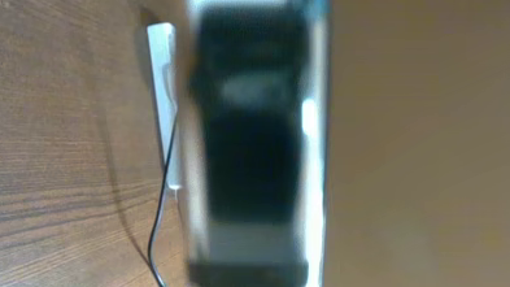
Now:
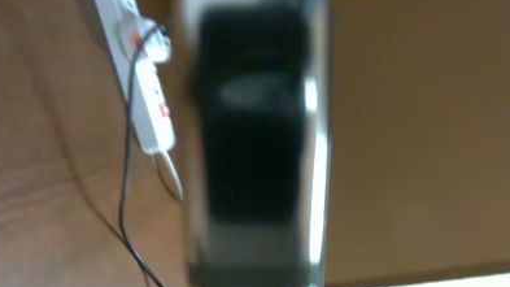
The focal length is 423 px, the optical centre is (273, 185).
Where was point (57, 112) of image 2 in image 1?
[102, 138]
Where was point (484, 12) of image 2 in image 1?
[505, 99]
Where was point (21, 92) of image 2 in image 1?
[75, 116]
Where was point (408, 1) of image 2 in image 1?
[434, 79]
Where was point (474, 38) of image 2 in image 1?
[493, 121]
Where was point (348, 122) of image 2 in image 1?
[363, 183]
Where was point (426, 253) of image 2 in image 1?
out of view
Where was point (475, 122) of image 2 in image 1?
[486, 201]
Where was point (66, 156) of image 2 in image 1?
[103, 181]
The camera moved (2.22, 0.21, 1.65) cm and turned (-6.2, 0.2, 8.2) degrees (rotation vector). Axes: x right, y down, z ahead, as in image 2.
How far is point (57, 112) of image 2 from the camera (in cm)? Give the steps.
Same point in image 1: (102, 138)
Lens distortion: small
Without the rotation = (102, 138) rotated by (6.2, -0.2, -8.2) degrees = (89, 117)
Parallax in x = 89 − 57 = 32 px
Pixels from centre = 89 − 273 = -184 px
Depth = (focal length × move right − pixels from centre × move ahead) / parallax = (423 × 2.22 − (-184) × 1.65) / 32 = (939.06 − (-303.6)) / 32 = 1242.66 / 32 = 38.8 cm
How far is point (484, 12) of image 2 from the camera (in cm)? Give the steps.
Same point in image 1: (505, 99)
Lens distortion: small
Without the rotation = (505, 99) rotated by (6.2, -0.2, -8.2) degrees = (492, 17)
Parallax in x = 492 − 484 = 8 px, too small to triangulate
Estimated depth ≈ 76.4 cm
